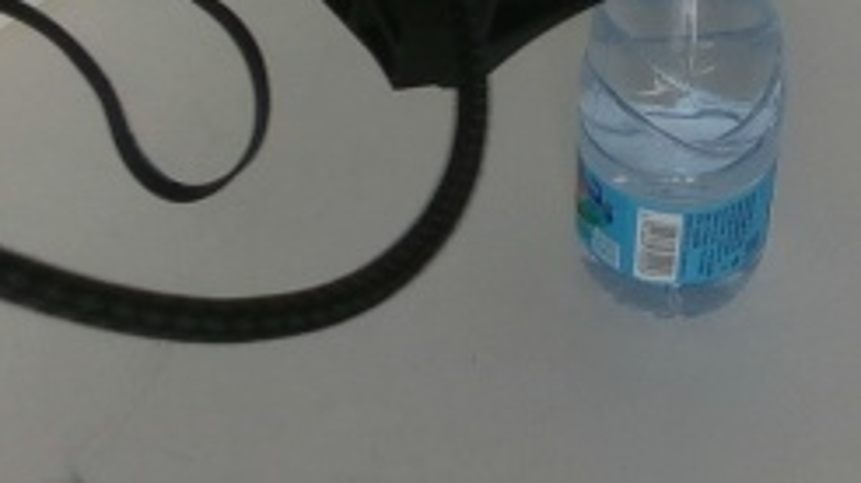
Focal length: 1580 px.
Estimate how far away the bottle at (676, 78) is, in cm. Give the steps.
Physical span: about 5.9 cm
Opposite edges: (582, 78), (782, 78)
Span in pixels = 782 - 582 = 200 px
Depth = focal length * physical span / span in pixels = 1580 * 5.9 / 200 = 46.6 cm
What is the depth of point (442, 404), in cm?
50.9
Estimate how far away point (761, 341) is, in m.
0.526
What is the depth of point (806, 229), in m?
0.561
